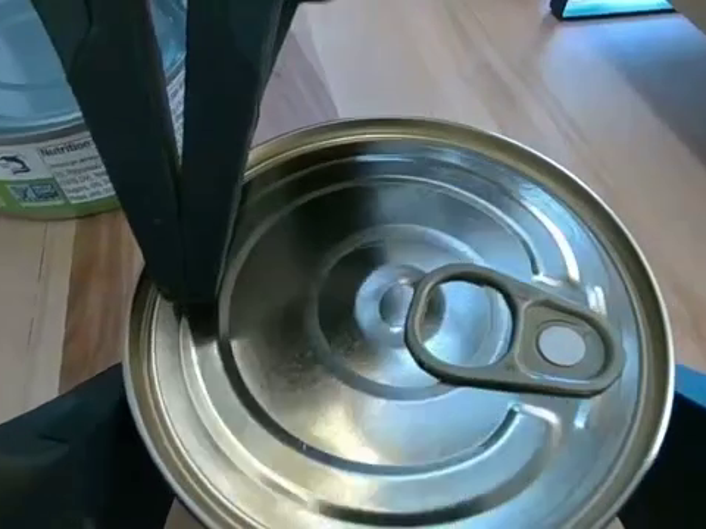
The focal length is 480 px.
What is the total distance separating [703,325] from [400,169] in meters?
0.106

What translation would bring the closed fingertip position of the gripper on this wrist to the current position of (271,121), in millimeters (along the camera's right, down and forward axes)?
(-38, -71, 66)

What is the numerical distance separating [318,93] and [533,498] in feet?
0.527

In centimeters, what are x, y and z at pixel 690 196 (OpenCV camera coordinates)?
(11.6, -2.4, 16.6)

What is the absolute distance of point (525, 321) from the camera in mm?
79

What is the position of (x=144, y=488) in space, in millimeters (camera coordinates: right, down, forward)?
(-34, 36, 75)

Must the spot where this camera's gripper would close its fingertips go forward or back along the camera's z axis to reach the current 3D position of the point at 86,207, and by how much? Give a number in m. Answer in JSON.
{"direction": "forward", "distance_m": 0.030}

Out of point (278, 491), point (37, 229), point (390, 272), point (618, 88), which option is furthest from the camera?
point (618, 88)

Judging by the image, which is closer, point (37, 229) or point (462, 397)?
point (462, 397)

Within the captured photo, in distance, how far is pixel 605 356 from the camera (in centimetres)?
7.6

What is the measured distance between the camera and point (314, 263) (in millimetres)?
89

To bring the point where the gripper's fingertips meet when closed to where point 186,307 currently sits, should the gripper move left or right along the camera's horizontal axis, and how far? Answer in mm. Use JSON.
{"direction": "left", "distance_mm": 37}

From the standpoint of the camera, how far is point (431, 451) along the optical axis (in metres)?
0.073

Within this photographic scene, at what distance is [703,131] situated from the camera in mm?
187

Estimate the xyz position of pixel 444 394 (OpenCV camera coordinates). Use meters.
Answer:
(0.015, 0.021, 0.077)

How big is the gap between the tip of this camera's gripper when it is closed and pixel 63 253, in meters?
0.099

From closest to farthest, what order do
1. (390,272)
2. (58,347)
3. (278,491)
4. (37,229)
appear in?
(278,491) → (390,272) → (58,347) → (37,229)

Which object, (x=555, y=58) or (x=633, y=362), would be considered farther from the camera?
(x=555, y=58)

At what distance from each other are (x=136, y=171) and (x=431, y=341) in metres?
0.054

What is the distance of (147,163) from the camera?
0.221ft

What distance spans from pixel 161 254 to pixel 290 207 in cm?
2.7

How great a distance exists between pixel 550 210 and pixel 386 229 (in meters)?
0.031

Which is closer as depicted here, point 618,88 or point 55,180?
point 55,180

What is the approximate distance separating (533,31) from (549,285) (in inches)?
7.27

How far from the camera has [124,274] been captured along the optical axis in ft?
0.440

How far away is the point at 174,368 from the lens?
0.076 metres

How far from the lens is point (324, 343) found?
8.2 centimetres
